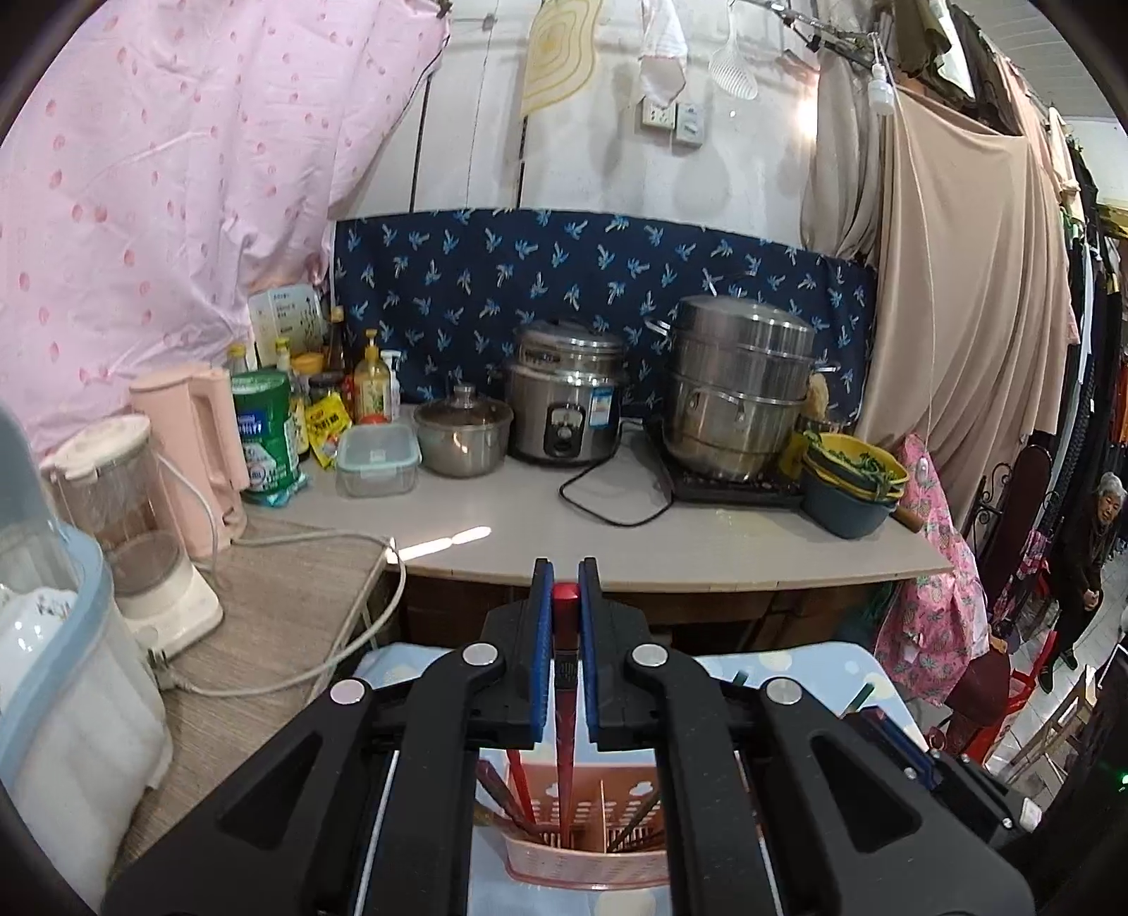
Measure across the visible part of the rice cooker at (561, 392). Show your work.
True span: about 22.2 cm
Opposite edges: (506, 392), (621, 392)
Apparent span = 621 - 506 = 115 px
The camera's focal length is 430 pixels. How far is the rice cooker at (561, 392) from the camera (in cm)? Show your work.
Depth = focal length * true span / apparent span = 430 * 22.2 / 115 = 83.0 cm
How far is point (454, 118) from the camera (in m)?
0.862
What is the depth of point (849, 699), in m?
0.393
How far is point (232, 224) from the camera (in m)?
0.535
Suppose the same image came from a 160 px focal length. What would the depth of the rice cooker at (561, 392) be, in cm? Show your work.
Depth = focal length * true span / apparent span = 160 * 22.2 / 115 = 30.9 cm
